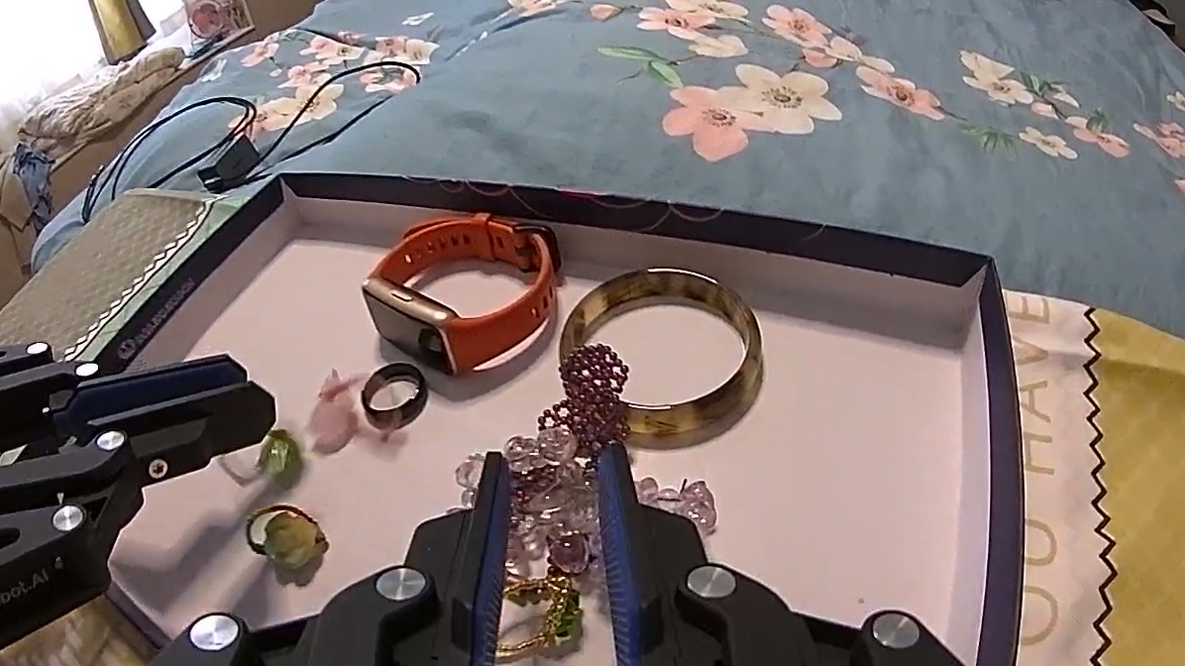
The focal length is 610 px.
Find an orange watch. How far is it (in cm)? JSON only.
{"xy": [427, 329], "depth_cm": 18.7}
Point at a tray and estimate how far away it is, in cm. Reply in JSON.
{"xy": [868, 486], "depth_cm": 14.4}
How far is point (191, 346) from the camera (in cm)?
23.6
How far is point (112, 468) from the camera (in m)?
0.11
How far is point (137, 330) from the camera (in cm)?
21.1
